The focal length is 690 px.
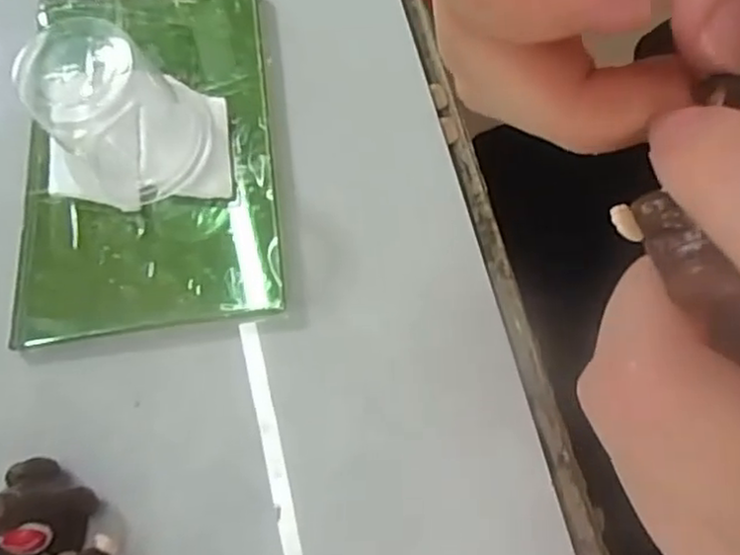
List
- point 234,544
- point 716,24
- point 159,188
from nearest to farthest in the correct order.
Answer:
1. point 716,24
2. point 234,544
3. point 159,188

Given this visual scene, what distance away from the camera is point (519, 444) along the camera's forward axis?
167 millimetres

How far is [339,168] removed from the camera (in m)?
0.19

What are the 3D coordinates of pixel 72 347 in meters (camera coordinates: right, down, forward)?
(-0.074, 0.017, 0.181)

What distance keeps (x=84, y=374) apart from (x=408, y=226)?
0.09 meters

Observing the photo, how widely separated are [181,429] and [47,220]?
0.07 m

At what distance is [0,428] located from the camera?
0.579 feet

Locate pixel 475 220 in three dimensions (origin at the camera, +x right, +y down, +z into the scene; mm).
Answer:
(30, -16, 192)

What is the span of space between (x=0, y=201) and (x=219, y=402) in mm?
82

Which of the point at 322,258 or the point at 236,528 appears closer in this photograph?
the point at 236,528

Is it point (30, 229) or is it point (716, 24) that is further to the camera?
point (30, 229)

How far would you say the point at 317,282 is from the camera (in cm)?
18.2

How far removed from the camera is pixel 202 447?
172 millimetres

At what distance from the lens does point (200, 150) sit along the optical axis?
18.5 centimetres

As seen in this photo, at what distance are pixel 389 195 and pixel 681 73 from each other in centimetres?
9.8

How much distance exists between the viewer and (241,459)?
169 millimetres

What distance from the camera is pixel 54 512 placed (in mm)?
161

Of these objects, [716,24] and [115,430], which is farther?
[115,430]

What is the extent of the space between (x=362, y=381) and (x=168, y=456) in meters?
0.05

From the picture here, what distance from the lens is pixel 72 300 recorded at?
0.18 meters

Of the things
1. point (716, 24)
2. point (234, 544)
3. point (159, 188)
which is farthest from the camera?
point (159, 188)

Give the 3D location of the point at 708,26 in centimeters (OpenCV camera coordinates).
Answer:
(5.3, -3.9, 10.3)

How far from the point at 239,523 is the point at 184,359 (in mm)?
42
